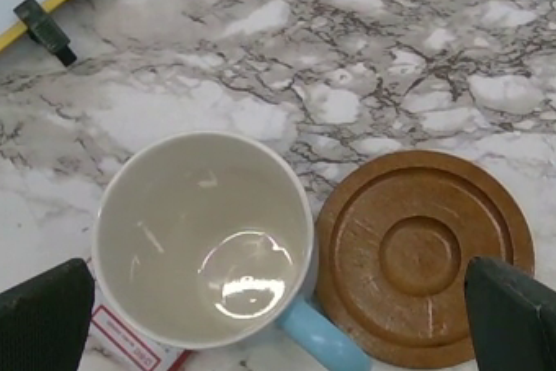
Must the end effector translate rightward to align with the brown saucer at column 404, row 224? Answer: Yes.
Project the fingertip-to-brown saucer vector onto the approach axis: how long is it? I need it in centimeters. Answer: 11.4 cm.
